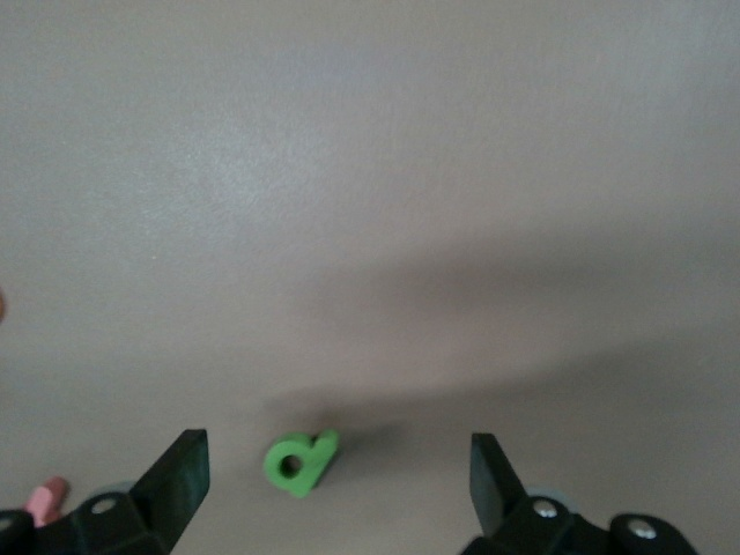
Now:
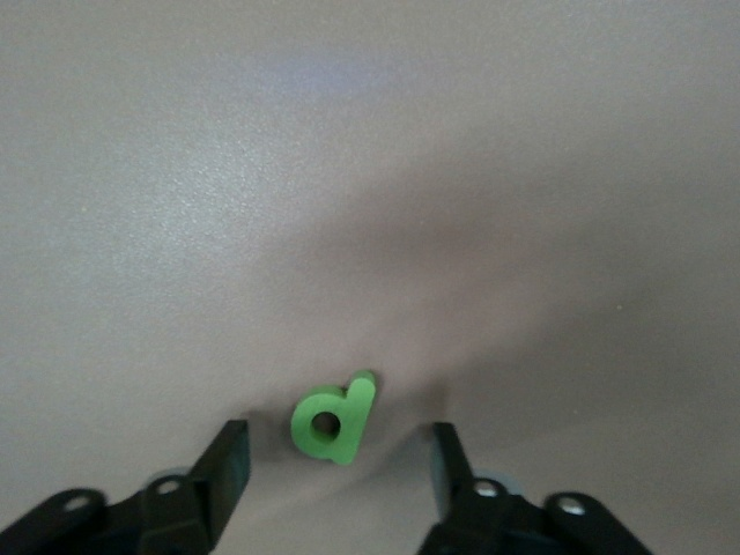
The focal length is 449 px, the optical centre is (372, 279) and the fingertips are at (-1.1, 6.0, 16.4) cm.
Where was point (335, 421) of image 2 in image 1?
[299, 464]
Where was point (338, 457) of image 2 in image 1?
[295, 490]
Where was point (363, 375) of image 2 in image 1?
[330, 433]
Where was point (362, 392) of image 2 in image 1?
[325, 448]
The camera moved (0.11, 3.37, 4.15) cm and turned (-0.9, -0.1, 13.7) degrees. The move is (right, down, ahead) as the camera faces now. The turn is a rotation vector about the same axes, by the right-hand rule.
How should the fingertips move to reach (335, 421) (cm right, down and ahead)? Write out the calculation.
Same point in image 1: (299, 464)
Lens distortion: small
Without the rotation = (299, 464) rotated by (0.9, 0.1, -13.7) degrees = (345, 468)
Shift in y = 468 - 421 = 47 px
Pixels from centre = 468 - 279 = 189 px
Depth = (focal length * move down - pixels from centre * move ahead) / shift = (449 * 3.37 - 189 * 4.15) / 47 = (1513.13 - 784.35) / 47 = 728.78 / 47 = 15.5 cm
Right of the camera = (x - centre x) * depth / focal length = (335 - 372) * 15.5 / 449 = -1.3 cm
Down from the camera = (y - centre y) * depth / focal length = (421 - 279) * 15.5 / 449 = 4.9 cm
Offset = (right, down, depth) - fingertips = (-1.3, 4.9, 15.5) - (-1.1, 6.0, 16.4) = (-0.2, -1.1, -0.9) cm
Between the fingers? maybe
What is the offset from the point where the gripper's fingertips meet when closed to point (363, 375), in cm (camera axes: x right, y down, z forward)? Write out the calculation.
Same point in image 1: (330, 433)
Lens distortion: small
Without the rotation = (330, 433) rotated by (0.9, 0.1, -13.7) degrees = (368, 431)
Shift in y = 431 - 375 = 56 px
Pixels from centre = 431 - 279 = 152 px
Depth = (focal length * move down - pixels from centre * move ahead) / shift = (449 * 3.37 - 152 * 4.15) / 56 = (1513.13 - 630.8) / 56 = 882.33 / 56 = 15.8 cm
Right of the camera = (x - centre x) * depth / focal length = (363 - 372) * 15.8 / 449 = -0.3 cm
Down from the camera = (y - centre y) * depth / focal length = (375 - 279) * 15.8 / 449 = 3.4 cm
Offset = (right, down, depth) - fingertips = (-0.3, 3.4, 15.8) - (-1.1, 6.0, 16.4) = (0.8, -2.6, -0.6) cm
Between the fingers? no
